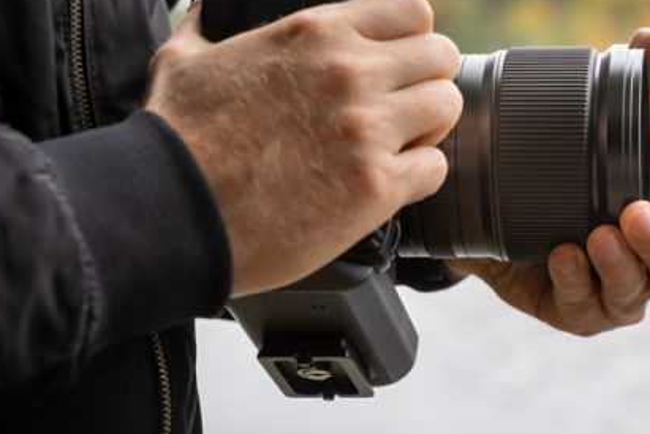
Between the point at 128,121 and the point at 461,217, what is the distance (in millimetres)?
285

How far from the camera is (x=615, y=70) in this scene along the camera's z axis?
0.68 metres

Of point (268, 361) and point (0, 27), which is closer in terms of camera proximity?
point (0, 27)

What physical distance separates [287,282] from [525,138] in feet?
0.81

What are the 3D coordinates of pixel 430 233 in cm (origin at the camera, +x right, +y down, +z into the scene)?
(6, 1, 69)

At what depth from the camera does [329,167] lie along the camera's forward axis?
0.46 meters

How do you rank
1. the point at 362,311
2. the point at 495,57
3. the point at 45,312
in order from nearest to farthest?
the point at 45,312, the point at 362,311, the point at 495,57

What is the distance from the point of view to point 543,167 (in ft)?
2.20

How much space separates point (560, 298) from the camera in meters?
0.74

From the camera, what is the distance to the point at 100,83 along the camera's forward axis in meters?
0.52

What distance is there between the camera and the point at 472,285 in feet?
10.9

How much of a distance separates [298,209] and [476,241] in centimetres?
25

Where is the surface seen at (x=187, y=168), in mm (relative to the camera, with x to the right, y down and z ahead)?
(-47, -17, 432)

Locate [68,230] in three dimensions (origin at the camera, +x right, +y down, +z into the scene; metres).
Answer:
(-0.08, 0.00, 0.41)

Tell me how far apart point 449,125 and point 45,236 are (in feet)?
0.60

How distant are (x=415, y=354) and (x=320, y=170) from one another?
0.75ft

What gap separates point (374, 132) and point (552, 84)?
0.24 m

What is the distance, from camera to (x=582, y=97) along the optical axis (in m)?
0.67

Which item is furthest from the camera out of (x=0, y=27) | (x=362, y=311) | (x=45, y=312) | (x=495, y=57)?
(x=495, y=57)

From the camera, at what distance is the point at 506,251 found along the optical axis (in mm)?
695

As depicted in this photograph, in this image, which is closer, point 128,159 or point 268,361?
point 128,159

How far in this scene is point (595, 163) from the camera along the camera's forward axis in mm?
667

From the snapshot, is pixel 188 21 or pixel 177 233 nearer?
pixel 177 233
